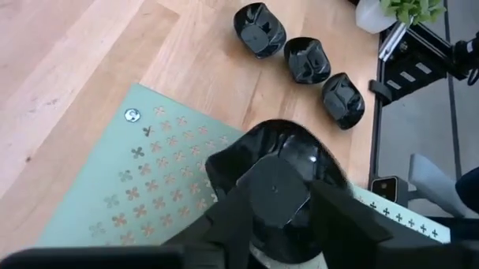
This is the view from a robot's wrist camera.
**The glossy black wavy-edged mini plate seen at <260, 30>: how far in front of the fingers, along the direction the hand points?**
That'd be 327 millimetres.

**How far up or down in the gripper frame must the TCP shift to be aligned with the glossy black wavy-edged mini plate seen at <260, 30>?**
It's 87 millimetres up.

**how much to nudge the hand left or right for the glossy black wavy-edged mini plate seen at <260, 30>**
2 millimetres left, more or less.

